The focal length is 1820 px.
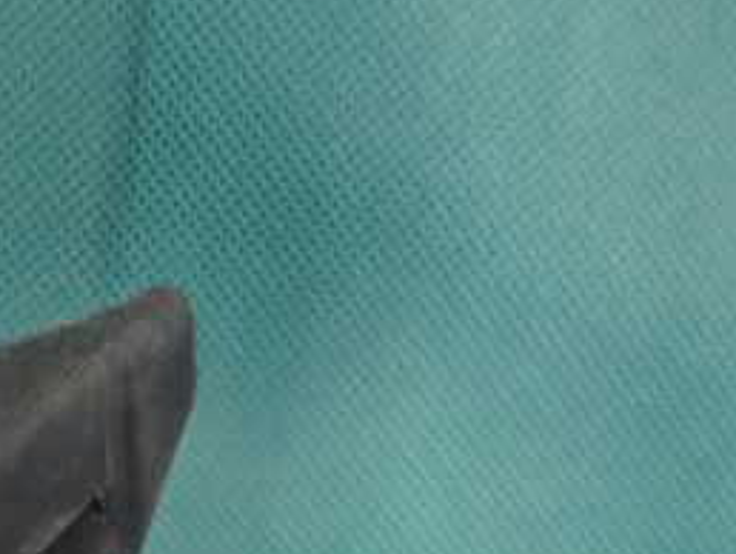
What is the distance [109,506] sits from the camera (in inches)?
5.71

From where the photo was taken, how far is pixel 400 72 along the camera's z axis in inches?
8.21

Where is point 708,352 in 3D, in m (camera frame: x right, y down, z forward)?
(0.040, 0.009, 0.214)

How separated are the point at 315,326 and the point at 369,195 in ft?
0.054

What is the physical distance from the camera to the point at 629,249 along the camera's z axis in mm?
212

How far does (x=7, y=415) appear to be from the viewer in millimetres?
122

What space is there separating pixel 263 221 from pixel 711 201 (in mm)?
52

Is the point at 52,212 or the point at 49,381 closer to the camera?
the point at 49,381

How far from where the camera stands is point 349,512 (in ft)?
0.706

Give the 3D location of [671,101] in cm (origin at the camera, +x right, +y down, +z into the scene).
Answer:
(3.5, -2.0, 21.0)

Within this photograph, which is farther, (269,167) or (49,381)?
(269,167)

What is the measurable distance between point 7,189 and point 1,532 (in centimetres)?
9.6

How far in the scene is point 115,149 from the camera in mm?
208

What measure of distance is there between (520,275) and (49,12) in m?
0.062

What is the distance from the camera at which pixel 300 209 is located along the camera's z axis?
21.0cm

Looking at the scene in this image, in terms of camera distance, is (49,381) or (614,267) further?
(614,267)

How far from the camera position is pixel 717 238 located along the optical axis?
0.212 meters

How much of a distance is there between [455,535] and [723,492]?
3.3 cm

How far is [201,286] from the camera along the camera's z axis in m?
0.211

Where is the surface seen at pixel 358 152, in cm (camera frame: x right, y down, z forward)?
(-0.1, -1.4, 21.0)
